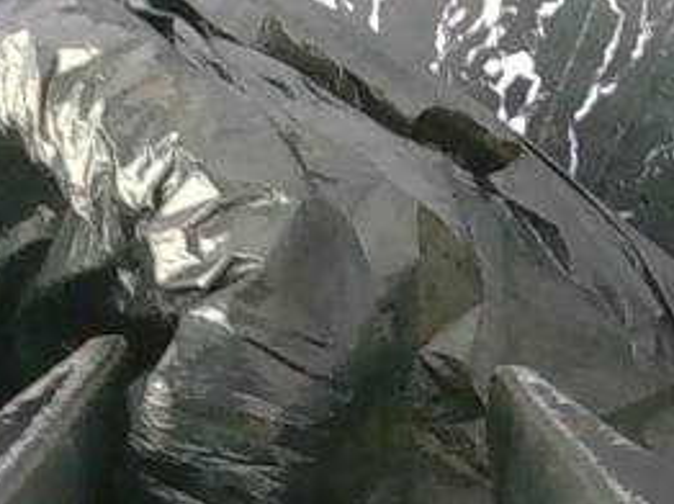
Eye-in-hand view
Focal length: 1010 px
1. Measured from the camera, is the spot at pixel [11, 430] farther than the spot at pixel [122, 163]? Answer yes or no.
No.
2. Does the spot at pixel [271, 399] appear closer to the camera than the spot at pixel [595, 111] in this picture? Answer yes or no.
Yes.
3. From this vantage point, how far off is the spot at pixel [299, 474], in cm? Reply in plain English.
Measured from the camera, the spot at pixel [299, 474] is 12.7 centimeters away.
4. Ranking the spot at pixel [502, 464] and the spot at pixel [662, 189] by distance from the camera, which comes out farther? Reply in plain English.
Checking the spot at pixel [502, 464] against the spot at pixel [662, 189], the farther from the camera turns out to be the spot at pixel [662, 189].
5. I'd like to know the distance between the spot at pixel [271, 399] and the spot at pixel [662, 189]. Report lengths in cm. Reply in plain English.
The distance separating the spot at pixel [271, 399] and the spot at pixel [662, 189] is roughly 35.5 centimeters.
6. Estimate how far the spot at pixel [11, 430] lies from the spot at pixel [122, 163] in the physical scene. Report lengths in cm. Reply in plain English.
The distance of the spot at pixel [122, 163] from the spot at pixel [11, 430] is about 4.1 centimeters.
